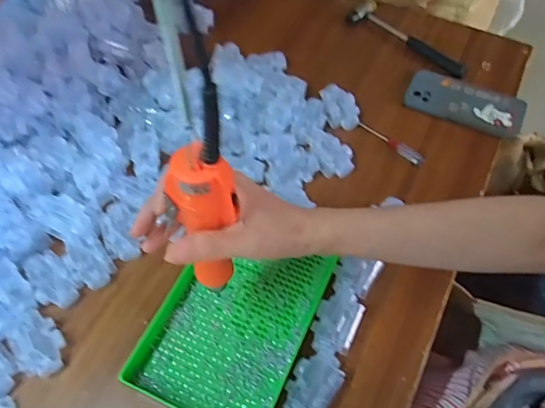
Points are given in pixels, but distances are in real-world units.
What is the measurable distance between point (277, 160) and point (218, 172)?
304mm

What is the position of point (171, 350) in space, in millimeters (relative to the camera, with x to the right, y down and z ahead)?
(-105, 153, 489)

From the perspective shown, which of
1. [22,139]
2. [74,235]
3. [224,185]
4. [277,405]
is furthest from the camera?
[22,139]

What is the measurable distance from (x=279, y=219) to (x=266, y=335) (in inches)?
7.36

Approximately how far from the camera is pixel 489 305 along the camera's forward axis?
62.5cm

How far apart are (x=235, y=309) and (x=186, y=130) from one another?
0.251 meters

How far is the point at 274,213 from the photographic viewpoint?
0.359m

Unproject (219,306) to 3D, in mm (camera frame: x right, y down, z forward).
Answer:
(-58, 111, 513)

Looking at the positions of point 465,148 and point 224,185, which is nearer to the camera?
point 224,185

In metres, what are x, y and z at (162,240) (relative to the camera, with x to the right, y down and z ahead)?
(-0.092, 0.031, 0.391)

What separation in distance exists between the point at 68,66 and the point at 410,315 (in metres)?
0.550

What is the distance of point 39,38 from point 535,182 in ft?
2.738

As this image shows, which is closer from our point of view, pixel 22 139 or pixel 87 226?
pixel 87 226

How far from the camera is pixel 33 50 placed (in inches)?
25.80

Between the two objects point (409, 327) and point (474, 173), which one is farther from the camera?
point (474, 173)

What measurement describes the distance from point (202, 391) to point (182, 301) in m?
0.097

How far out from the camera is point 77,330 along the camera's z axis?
1.687 ft

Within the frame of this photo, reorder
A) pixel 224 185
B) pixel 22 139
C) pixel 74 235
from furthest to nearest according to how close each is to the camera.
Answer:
pixel 22 139 > pixel 74 235 > pixel 224 185

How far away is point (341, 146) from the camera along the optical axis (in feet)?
2.036

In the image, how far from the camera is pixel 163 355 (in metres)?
0.486

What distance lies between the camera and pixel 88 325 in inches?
20.46

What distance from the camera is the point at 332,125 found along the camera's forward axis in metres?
0.658

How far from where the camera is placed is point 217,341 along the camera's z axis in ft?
1.617
